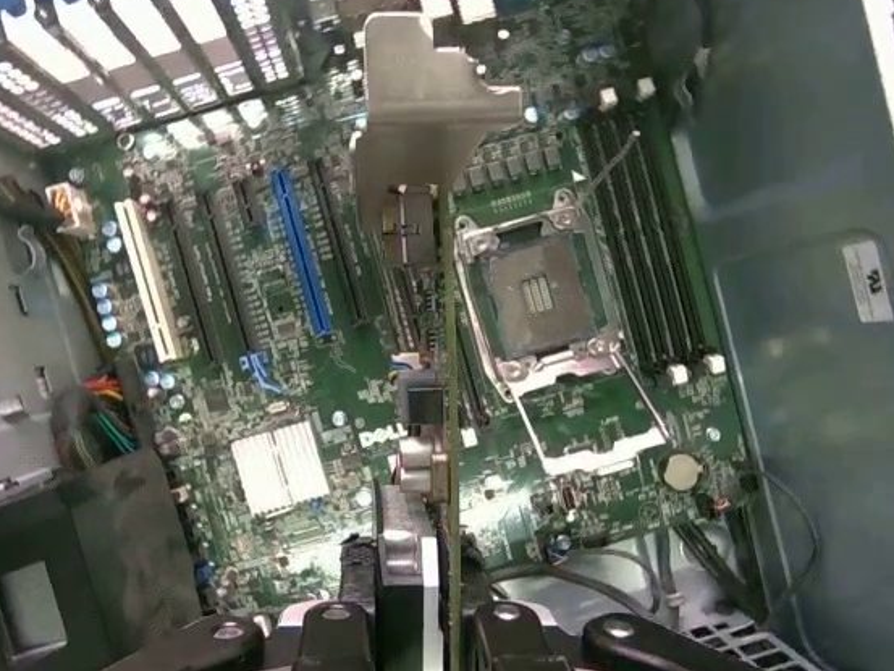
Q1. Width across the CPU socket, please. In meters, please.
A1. Approx. 0.077 m

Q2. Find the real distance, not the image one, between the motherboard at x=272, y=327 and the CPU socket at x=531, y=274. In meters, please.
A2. Approx. 0.142 m

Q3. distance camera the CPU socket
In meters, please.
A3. Approx. 0.341 m

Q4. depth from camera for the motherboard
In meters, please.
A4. Approx. 0.344 m

